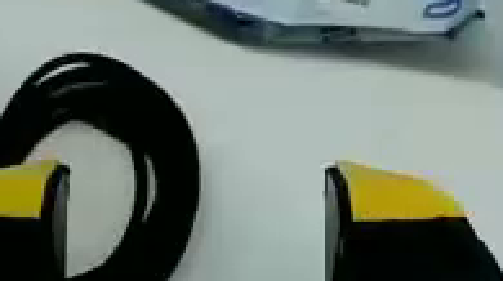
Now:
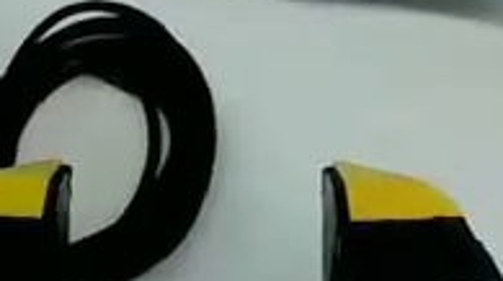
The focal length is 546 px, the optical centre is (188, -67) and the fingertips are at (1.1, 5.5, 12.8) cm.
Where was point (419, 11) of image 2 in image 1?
[396, 67]
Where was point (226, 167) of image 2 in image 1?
[210, 209]
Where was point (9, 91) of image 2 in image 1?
[4, 134]
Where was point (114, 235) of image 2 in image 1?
[103, 275]
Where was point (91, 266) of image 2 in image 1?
out of view
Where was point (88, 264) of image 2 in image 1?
out of view
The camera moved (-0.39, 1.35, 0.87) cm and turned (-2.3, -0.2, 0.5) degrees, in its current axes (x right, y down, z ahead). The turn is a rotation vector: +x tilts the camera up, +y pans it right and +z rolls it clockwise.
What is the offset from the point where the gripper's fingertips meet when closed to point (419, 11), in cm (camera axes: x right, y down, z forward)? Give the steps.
Match in image 1: (396, 67)
Lens distortion: too large to triangulate
Estimated depth: about 17.7 cm
Right of the camera: about 8.1 cm
Down from the camera: about 2.7 cm
From the fingertips = (right, down, depth) - fingertips = (8.1, 2.7, 17.7) - (1.1, 5.5, 12.8) = (7.0, -2.8, 4.9) cm
Between the fingers? no
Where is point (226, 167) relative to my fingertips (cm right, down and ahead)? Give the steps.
Match in image 1: (210, 209)
Lens distortion: too large to triangulate
Estimated depth: about 16.5 cm
Right of the camera: about 1.2 cm
Down from the camera: about 7.6 cm
From the fingertips = (right, down, depth) - fingertips = (1.2, 7.6, 16.5) - (1.1, 5.5, 12.8) = (0.1, 2.1, 3.7) cm
Between the fingers? no
